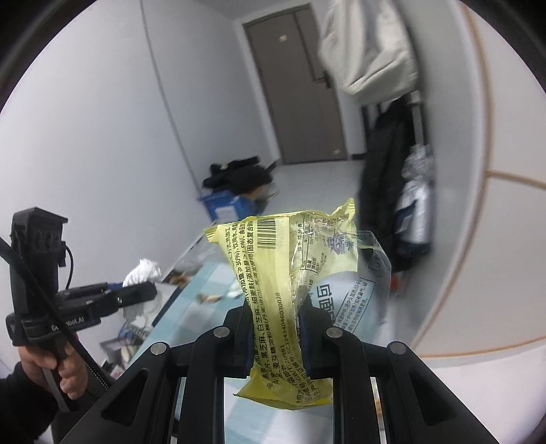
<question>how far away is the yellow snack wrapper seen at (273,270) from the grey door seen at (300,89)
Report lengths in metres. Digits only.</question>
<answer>2.43</answer>
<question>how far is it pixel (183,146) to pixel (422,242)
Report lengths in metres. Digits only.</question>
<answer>1.42</answer>
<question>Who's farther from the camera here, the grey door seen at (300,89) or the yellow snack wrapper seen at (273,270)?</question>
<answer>grey door</answer>
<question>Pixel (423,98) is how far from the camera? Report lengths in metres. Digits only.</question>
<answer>0.25</answer>
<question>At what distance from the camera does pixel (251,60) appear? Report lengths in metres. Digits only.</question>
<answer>1.76</answer>
